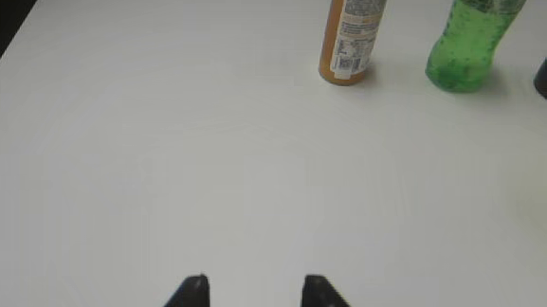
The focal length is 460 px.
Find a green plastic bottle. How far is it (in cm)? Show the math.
Position in the image: (472, 32)
Endpoints: (450, 12), (501, 37)
Size in the image = sqrt((501 - 450)^2 + (37 - 12)^2) = 57 px
True size: about 5.3 cm
Depth = focal length * true size / size in the image = 460 * 5.3 / 57 = 42.8 cm
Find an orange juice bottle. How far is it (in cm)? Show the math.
Position in the image: (353, 28)
Endpoints: (326, 21), (377, 32)
Size in the image = sqrt((377 - 326)^2 + (32 - 21)^2) = 52 px
True size: about 5.0 cm
Depth = focal length * true size / size in the image = 460 * 5.0 / 52 = 44.2 cm
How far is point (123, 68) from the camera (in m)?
0.50
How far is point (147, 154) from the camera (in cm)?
42.4
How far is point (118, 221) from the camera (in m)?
0.38
